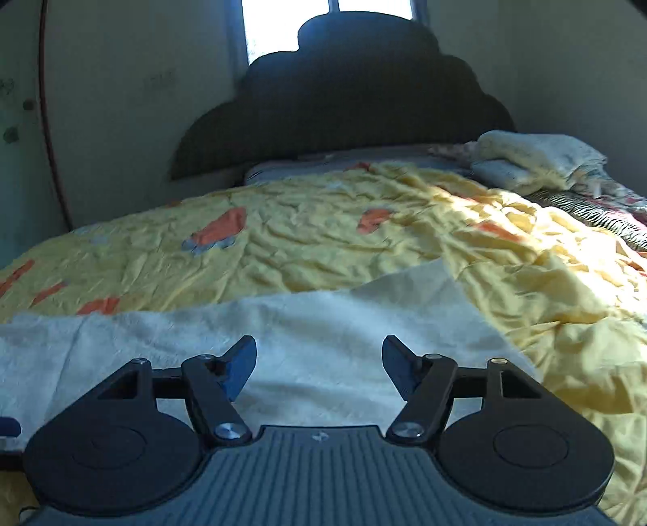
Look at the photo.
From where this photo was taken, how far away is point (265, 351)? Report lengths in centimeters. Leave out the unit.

22.6

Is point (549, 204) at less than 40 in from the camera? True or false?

true

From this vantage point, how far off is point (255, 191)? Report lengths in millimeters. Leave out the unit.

722

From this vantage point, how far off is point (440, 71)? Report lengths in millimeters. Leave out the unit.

1337

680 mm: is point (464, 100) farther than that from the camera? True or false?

true

